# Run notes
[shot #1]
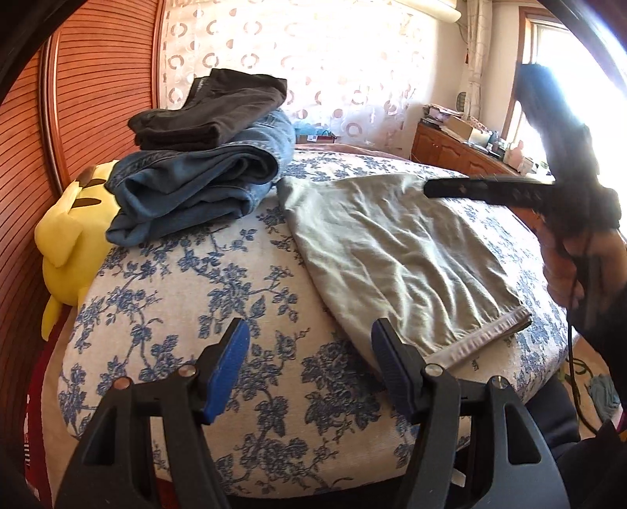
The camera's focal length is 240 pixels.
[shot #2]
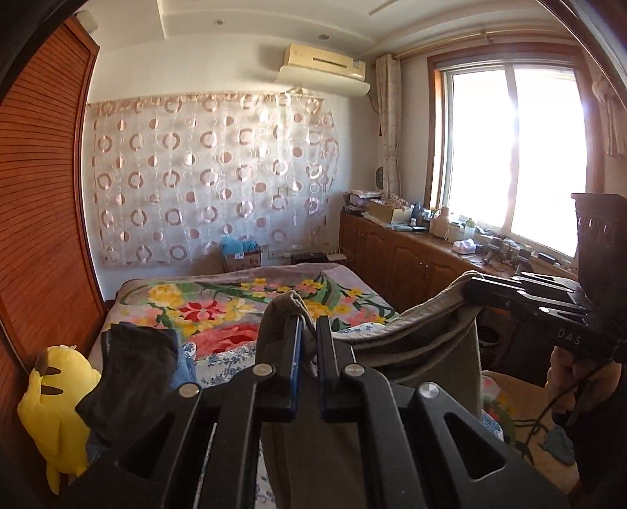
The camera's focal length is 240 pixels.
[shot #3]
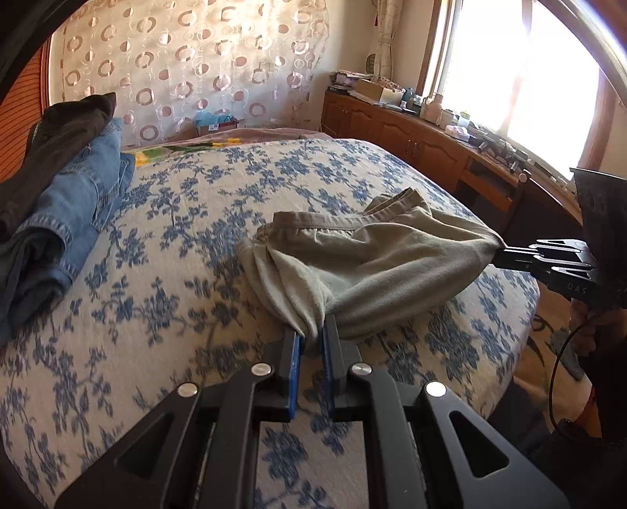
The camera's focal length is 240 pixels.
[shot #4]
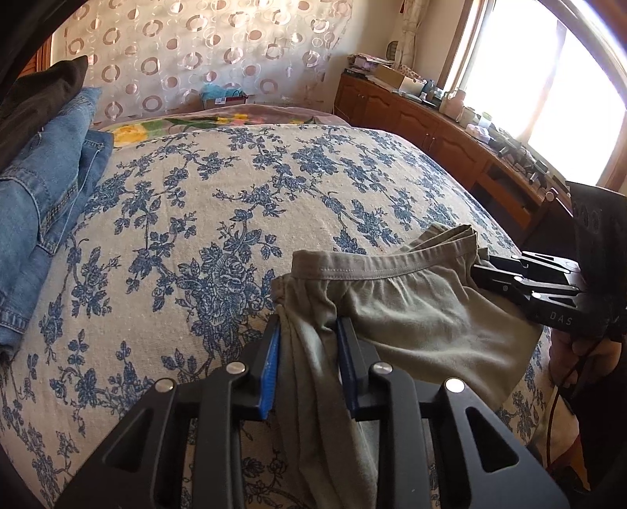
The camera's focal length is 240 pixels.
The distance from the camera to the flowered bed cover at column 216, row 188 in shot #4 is 19.0 cm.
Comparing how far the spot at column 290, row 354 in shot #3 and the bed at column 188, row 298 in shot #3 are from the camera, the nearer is the spot at column 290, row 354 in shot #3.
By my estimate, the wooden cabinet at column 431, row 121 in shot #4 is 113.2 cm from the camera.
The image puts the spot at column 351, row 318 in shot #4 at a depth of 12.1 cm.
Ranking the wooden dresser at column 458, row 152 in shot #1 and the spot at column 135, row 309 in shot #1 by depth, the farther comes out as the wooden dresser at column 458, row 152 in shot #1.
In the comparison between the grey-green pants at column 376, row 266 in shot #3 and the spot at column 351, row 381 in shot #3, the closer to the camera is the spot at column 351, row 381 in shot #3.
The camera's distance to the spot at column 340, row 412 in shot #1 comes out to 11.5 cm.
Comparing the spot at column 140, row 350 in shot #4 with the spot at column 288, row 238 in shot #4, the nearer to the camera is the spot at column 140, row 350 in shot #4.
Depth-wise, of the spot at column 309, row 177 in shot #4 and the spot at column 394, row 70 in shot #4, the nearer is the spot at column 309, row 177 in shot #4.
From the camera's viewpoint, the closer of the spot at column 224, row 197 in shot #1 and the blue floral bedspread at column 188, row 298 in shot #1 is the blue floral bedspread at column 188, row 298 in shot #1.
